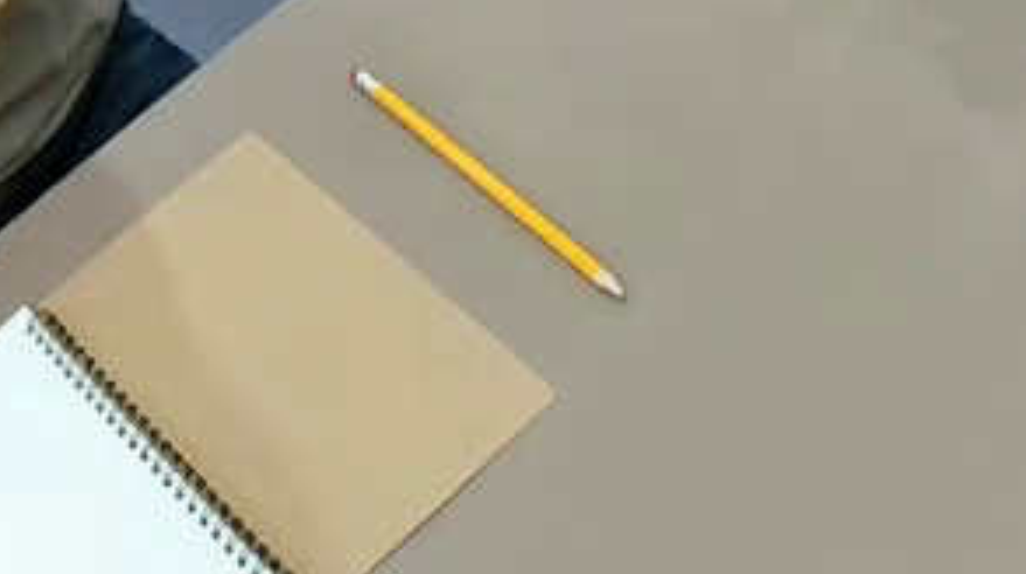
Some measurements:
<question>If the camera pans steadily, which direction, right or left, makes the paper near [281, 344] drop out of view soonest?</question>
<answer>right</answer>
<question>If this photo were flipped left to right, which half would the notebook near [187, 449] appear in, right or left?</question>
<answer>right</answer>
